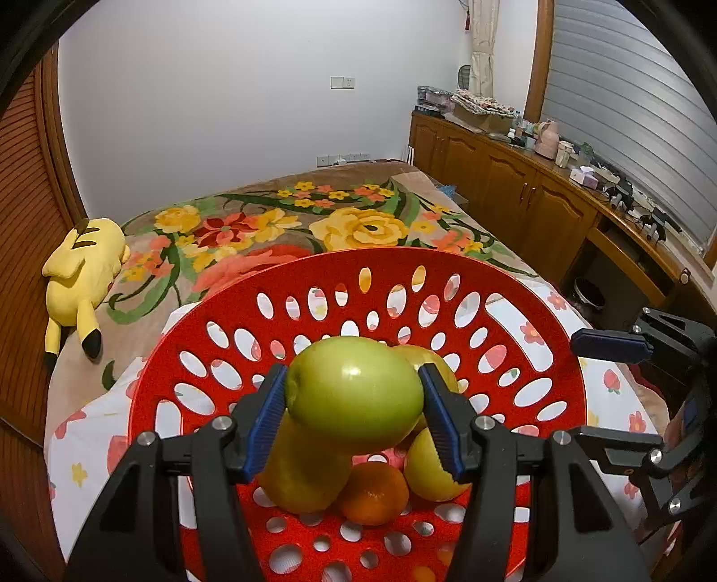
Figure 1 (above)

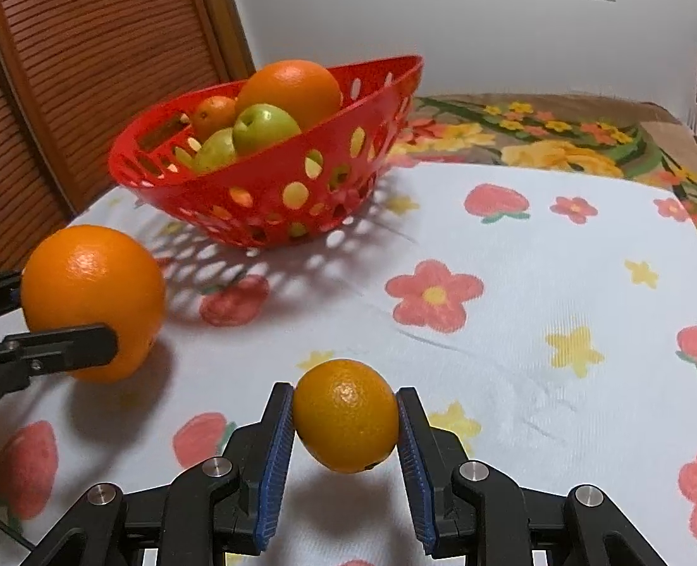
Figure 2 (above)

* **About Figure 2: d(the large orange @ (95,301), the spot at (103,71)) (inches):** 37.3
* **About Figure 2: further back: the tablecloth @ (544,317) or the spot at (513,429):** tablecloth @ (544,317)
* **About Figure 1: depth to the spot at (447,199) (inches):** 43.6
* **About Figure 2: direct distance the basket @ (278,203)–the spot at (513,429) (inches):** 6.5
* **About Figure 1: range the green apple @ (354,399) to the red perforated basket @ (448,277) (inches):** 5.6
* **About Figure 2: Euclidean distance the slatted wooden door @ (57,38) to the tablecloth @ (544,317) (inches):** 41.4
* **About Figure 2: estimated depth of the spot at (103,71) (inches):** 28.8
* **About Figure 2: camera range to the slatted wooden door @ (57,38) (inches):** 22.7
